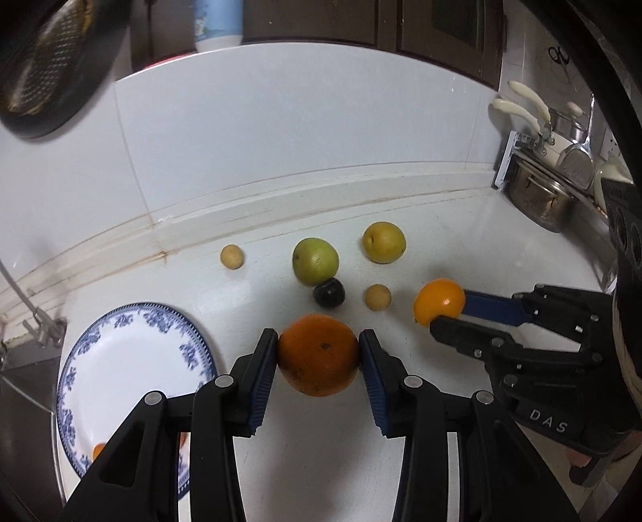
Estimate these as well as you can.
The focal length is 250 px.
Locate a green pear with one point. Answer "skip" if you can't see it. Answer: (315, 261)
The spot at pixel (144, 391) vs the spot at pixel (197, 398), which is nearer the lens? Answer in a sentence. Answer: Comparing the spot at pixel (144, 391) with the spot at pixel (197, 398), the nearer to the camera is the spot at pixel (197, 398).
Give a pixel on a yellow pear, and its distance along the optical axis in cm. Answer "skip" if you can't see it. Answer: (382, 241), 26 centimetres
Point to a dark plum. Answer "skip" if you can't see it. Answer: (329, 292)
